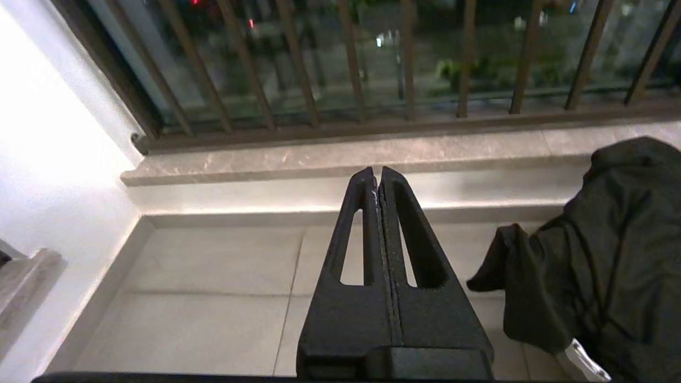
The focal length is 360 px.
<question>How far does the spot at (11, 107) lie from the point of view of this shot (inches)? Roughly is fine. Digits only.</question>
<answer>32</answer>
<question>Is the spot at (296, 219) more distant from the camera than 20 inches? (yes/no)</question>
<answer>yes</answer>
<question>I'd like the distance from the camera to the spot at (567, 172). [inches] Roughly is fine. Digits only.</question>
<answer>35</answer>
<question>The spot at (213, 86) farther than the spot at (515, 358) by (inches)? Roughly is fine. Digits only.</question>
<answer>5</answer>
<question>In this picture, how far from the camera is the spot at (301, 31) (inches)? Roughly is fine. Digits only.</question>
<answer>32</answer>
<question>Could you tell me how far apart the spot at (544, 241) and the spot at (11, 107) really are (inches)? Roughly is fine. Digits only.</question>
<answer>44</answer>
